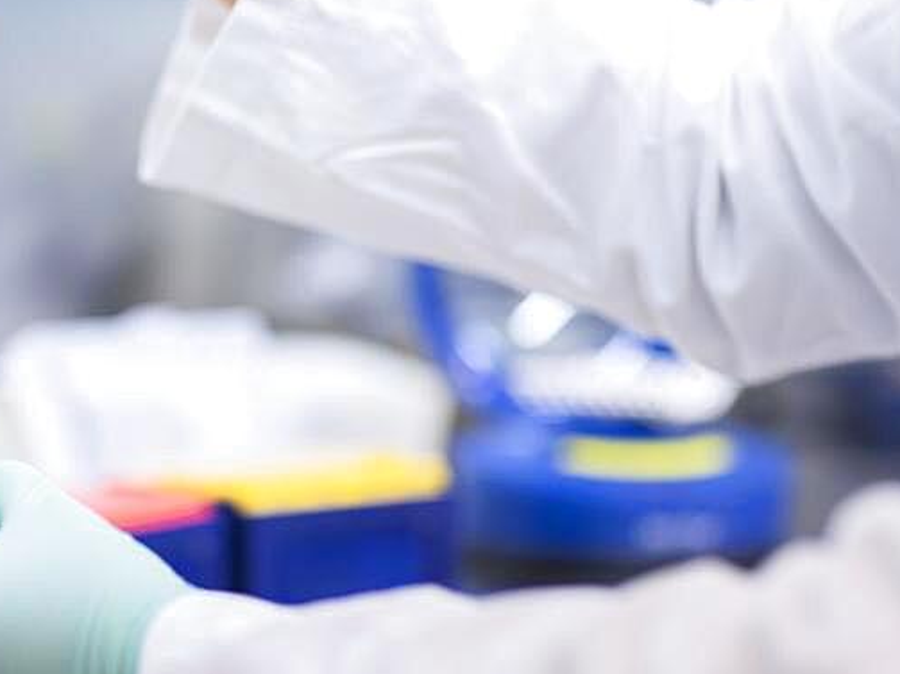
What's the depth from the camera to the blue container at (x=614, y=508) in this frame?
1.42 meters

